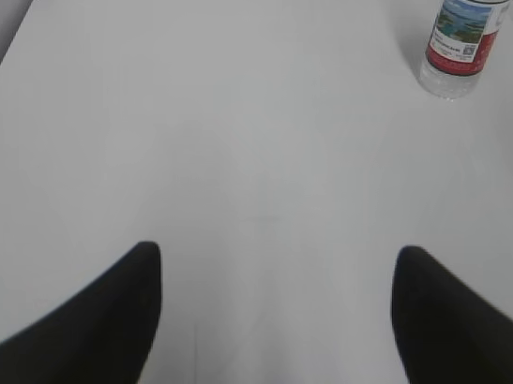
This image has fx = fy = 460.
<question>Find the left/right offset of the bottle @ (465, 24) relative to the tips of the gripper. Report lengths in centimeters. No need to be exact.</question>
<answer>That's 17 centimeters right.</answer>
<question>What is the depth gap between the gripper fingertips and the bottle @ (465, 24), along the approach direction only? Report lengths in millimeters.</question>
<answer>About 346 millimeters, forward only.</answer>
